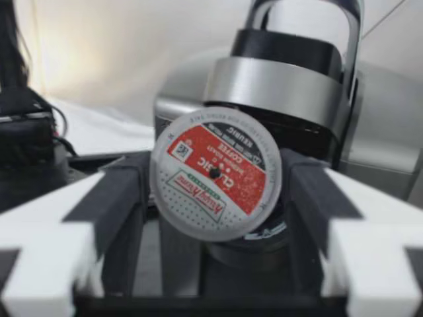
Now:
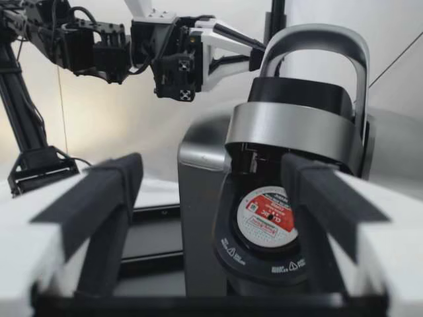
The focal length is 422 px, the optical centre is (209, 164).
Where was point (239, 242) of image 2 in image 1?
hidden
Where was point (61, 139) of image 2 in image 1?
[36, 78]
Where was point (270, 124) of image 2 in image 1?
[252, 83]
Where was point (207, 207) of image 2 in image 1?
hidden
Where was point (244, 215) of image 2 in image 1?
hidden
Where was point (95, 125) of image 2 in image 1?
[72, 64]
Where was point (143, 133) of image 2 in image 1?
[123, 75]
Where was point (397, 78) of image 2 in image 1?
[391, 31]
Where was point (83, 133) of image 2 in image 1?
[60, 72]
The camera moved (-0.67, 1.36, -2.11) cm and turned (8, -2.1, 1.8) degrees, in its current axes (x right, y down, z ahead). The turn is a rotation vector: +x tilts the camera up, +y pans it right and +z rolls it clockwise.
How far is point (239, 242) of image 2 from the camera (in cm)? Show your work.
Same point in image 1: hidden, so can't triangulate
Estimated depth ≈ 32.1 cm
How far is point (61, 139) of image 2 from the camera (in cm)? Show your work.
Same point in image 1: (36, 78)
Lens distortion: small
Without the rotation = (36, 78) rotated by (-8, 2.1, -1.8) degrees = (55, 144)
Disparity in x = 55 - 61 = -6 px, too small to triangulate
Estimated depth ≈ 104.1 cm
